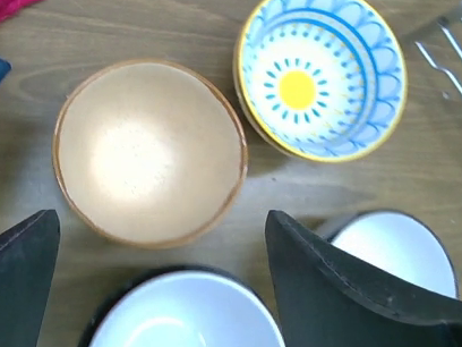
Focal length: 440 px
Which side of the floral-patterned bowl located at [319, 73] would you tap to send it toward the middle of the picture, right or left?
Right
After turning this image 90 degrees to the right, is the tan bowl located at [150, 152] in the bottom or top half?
Top
